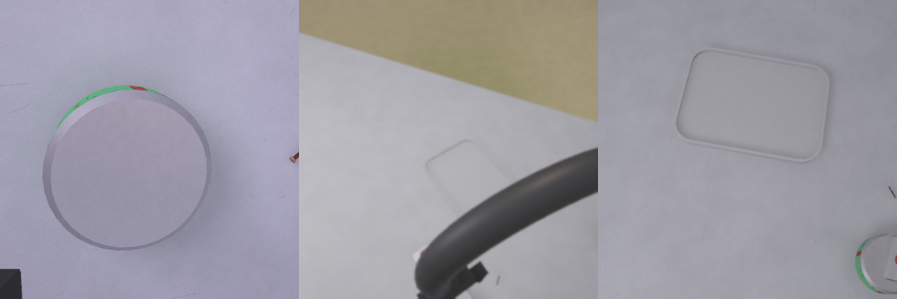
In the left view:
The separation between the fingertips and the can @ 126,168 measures 10 centimetres.
